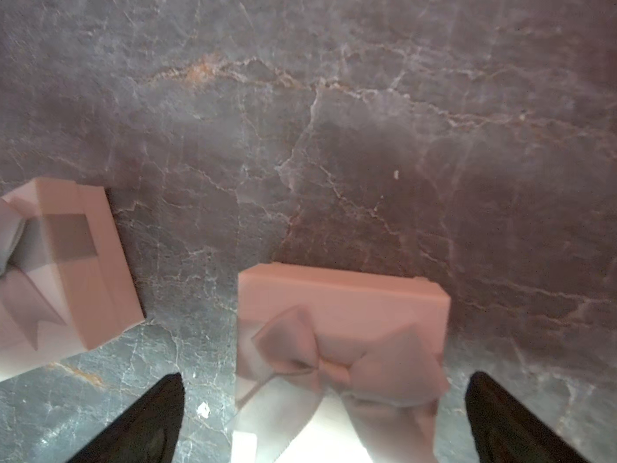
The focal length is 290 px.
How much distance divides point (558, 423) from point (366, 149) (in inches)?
5.27

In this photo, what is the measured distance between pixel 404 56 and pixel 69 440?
10.38 inches

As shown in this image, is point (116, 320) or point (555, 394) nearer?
point (555, 394)

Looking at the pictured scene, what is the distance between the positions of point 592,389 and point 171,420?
158mm

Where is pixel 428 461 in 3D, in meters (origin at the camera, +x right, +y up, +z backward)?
(0.040, -0.070, -0.097)

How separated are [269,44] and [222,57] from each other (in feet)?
0.081

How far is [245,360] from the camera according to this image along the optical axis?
0.111 meters

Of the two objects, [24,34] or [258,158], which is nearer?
[258,158]

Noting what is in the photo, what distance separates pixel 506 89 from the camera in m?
0.118

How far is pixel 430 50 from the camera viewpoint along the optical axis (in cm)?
12.4

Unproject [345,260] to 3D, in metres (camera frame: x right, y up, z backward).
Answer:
(0.017, -0.012, -0.137)

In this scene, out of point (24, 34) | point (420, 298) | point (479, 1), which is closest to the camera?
point (420, 298)

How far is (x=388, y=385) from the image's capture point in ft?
0.313

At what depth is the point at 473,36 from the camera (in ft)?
0.393

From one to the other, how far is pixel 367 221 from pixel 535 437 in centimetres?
8.6

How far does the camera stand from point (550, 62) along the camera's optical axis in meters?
0.114

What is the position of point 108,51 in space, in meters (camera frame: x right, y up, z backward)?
(-0.107, 0.090, -0.162)

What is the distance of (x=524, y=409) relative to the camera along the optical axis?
78mm

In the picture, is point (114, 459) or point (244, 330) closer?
point (114, 459)

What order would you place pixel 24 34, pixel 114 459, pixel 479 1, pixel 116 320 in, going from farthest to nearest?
pixel 24 34 > pixel 116 320 > pixel 479 1 > pixel 114 459

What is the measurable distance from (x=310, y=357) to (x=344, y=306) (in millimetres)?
19

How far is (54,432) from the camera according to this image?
181 mm

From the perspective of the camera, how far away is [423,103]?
126 mm
